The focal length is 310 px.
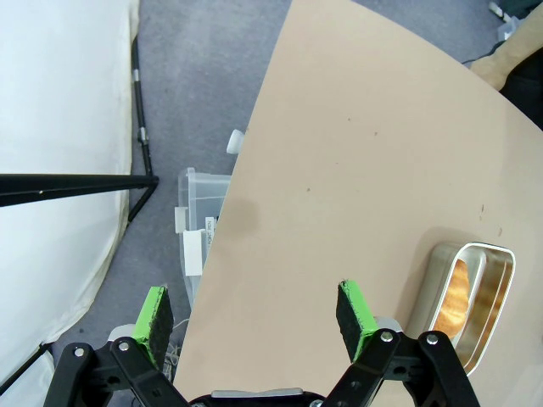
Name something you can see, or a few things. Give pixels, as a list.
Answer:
- plastic bin (195, 225)

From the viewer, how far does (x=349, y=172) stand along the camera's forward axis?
30.7 cm

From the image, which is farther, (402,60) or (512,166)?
(512,166)

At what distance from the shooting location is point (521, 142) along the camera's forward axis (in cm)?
34.3

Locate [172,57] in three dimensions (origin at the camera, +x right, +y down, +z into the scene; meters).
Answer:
(-0.388, -0.590, 1.067)

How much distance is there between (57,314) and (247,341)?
1112 mm

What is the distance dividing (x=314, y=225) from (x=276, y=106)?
12.5 centimetres

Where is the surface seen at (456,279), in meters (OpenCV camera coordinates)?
(0.216, 0.084, 0.310)

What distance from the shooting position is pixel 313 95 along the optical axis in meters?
0.292

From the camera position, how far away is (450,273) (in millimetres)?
282

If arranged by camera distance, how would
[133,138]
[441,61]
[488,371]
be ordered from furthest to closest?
[133,138]
[488,371]
[441,61]

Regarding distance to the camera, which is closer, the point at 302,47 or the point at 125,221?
the point at 302,47

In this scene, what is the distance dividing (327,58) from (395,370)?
0.290m

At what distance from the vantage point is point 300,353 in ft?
1.062

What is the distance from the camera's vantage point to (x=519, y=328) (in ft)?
1.279

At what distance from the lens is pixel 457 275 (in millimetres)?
311

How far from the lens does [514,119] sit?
33.7cm
